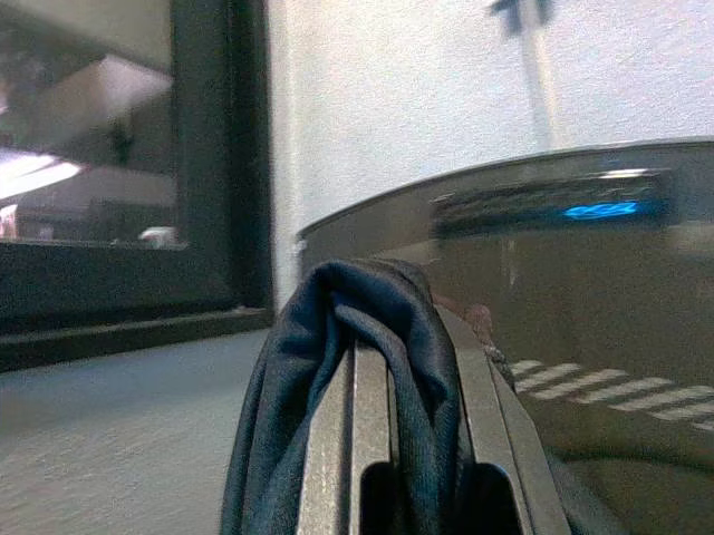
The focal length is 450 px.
Looking at this photo, what's the depth of point (359, 453)?
(a) 2.6 inches (b) 4.8 inches (c) 1.4 inches (d) 8.9 inches
a
How far away from the viewer does point (253, 49) sit?
(a) 7.8 inches (b) 14.6 inches (c) 27.1 inches (d) 50.3 inches
c
Would point (460, 29) be farther from the viewpoint than point (551, 33)?
(a) Yes (b) No
a
